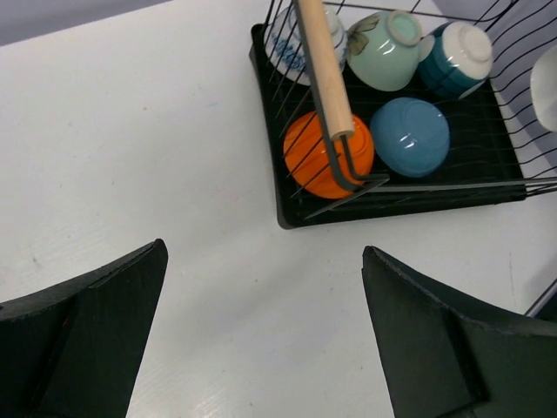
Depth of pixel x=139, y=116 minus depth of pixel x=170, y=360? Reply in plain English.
Pixel x=139, y=116 sits deeper in the scene than pixel x=170, y=360, by 61mm.

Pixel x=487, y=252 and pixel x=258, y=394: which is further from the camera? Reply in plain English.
For pixel x=487, y=252 versus pixel x=258, y=394, the deeper object is pixel x=487, y=252.

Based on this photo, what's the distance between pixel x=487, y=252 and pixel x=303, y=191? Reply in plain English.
The distance from pixel x=487, y=252 to pixel x=303, y=191 is 343mm.

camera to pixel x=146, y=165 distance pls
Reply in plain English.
The range from the camera to pixel x=146, y=165 is 431mm.

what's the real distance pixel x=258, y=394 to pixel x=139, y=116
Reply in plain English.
Straight-line distance, pixel x=258, y=394 to pixel x=139, y=116: 380mm.

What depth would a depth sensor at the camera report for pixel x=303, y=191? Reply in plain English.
In this image, the depth of pixel x=303, y=191 is roughly 430mm.

